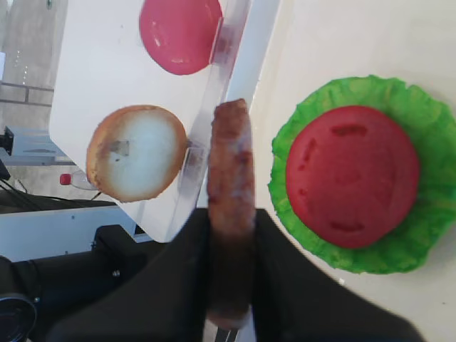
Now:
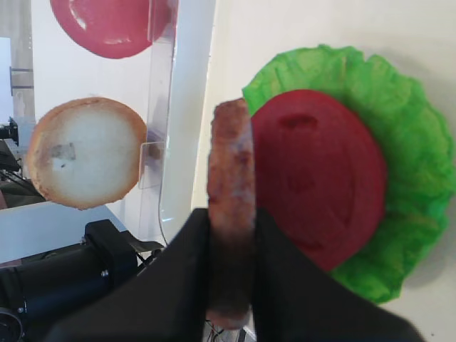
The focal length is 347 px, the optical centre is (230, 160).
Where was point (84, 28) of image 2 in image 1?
[159, 47]
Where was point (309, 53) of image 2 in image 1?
[359, 81]
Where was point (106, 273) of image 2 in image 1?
[118, 273]
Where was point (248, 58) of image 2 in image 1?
[295, 84]
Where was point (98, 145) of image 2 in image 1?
[148, 146]
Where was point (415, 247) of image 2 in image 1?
[440, 224]
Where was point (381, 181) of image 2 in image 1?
[416, 174]
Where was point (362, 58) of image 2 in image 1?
[404, 86]
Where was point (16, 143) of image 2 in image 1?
[9, 152]
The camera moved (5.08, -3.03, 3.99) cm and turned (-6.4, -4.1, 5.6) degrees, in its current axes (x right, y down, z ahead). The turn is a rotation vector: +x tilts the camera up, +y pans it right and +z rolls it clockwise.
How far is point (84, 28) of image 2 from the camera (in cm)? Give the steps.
Same point in image 1: (159, 47)
Lens distortion: small
Without the rotation = (159, 47) rotated by (6.4, 4.1, -5.6) degrees = (169, 11)
Disparity in x = 169 − 84 = 85 px
Pixels from centre = 169 − 230 = -61 px
Depth = (focal length × move right − pixels from centre × move ahead) ÷ disparity = (347 × 5.08 − (-61) × 3.99) ÷ 85 = (1762.76 − (-243.39)) ÷ 85 = 2006.15 ÷ 85 = 23.6 cm
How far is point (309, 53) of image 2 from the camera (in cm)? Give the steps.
Same point in image 1: (359, 81)
Lens distortion: small
Without the rotation = (359, 81) rotated by (6.4, 4.1, -5.6) degrees = (382, 21)
Disparity in x = 382 − 309 = 73 px
Pixels from centre = 382 − 230 = 152 px
Depth = (focal length × move right − pixels from centre × move ahead) ÷ disparity = (347 × 5.08 − 152 × 3.99) ÷ 73 = (1762.76 − 606.48) ÷ 73 = 1156.28 ÷ 73 = 15.8 cm
